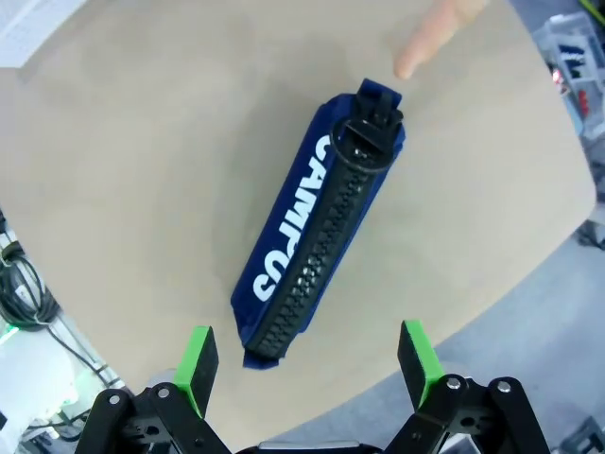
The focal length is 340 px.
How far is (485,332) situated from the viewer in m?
1.374

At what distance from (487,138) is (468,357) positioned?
1405 mm

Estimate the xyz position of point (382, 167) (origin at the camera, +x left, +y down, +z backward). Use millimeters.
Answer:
(-47, -39, -197)

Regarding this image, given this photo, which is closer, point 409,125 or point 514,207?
point 409,125

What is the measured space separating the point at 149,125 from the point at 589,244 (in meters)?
1.866

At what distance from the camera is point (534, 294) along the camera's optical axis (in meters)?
1.356

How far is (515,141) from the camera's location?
0.300m

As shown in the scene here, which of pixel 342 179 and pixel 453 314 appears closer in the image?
pixel 342 179

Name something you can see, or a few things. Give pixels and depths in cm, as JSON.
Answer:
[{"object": "pouch", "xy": [316, 228], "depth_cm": 21.2}]

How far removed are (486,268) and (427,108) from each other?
0.175 meters

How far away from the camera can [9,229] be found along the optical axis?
0.417 m

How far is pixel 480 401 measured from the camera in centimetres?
8.5

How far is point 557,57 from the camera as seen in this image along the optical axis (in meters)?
1.043

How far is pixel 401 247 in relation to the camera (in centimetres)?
31.7

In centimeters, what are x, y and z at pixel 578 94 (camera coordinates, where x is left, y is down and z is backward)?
(-123.7, -62.7, -109.4)

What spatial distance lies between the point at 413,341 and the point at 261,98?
0.238m

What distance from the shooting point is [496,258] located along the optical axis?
0.326 m

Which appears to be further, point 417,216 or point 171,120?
point 417,216
